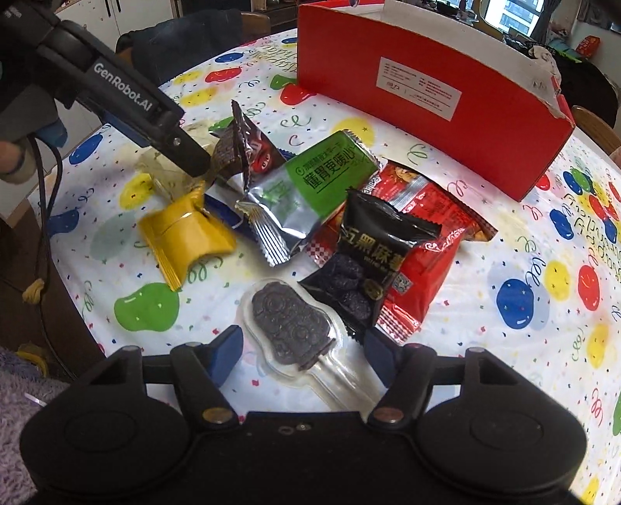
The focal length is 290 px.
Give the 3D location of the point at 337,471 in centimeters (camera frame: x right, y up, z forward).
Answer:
(0.6, -3.7, 4.2)

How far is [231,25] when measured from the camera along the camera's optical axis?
0.470 meters

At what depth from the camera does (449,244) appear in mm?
163

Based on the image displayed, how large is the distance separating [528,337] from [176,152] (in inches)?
10.68

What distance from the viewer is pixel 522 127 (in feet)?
0.554

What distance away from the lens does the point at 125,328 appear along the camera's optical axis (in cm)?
16.4

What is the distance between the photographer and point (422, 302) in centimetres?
16.5

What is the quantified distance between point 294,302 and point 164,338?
3.39 inches

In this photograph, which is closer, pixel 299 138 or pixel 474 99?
pixel 474 99

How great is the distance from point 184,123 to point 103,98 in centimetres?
20.2

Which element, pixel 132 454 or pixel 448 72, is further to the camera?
pixel 448 72

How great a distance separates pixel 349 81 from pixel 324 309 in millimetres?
233

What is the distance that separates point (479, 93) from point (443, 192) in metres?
0.104

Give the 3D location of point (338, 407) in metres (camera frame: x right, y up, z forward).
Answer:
(0.019, -0.080, 0.148)

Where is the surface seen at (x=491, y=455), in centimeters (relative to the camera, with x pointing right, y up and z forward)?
(3.6, -3.7, 3.8)

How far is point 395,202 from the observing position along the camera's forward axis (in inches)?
7.07

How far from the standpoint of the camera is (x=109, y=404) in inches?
2.00

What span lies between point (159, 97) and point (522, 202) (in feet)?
1.015

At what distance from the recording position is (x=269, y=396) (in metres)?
0.150

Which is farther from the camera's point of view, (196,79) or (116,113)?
(196,79)

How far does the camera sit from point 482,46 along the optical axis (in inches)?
10.27

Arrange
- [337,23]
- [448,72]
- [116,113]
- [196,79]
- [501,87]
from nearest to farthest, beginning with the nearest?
[116,113]
[501,87]
[448,72]
[337,23]
[196,79]

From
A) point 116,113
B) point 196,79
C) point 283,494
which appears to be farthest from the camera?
point 196,79
